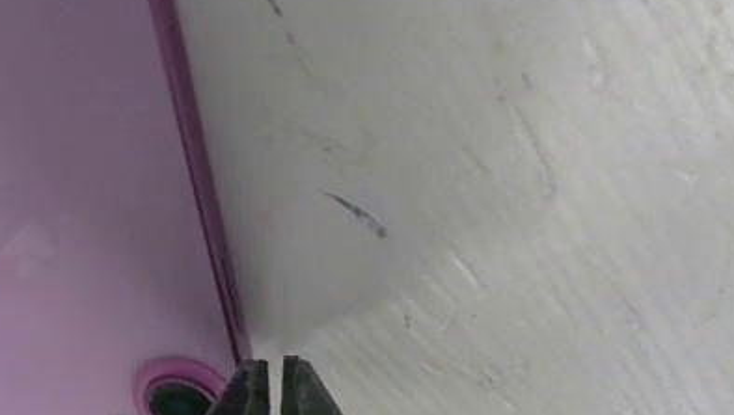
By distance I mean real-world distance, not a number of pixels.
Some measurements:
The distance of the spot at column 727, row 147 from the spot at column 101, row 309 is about 10.9 cm.
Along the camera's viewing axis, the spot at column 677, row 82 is 12.3 cm out.
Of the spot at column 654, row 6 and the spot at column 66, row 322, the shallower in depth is the spot at column 654, row 6.
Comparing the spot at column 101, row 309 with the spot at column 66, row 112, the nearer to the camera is the spot at column 66, row 112.
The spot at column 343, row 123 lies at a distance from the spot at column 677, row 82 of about 4.9 cm.
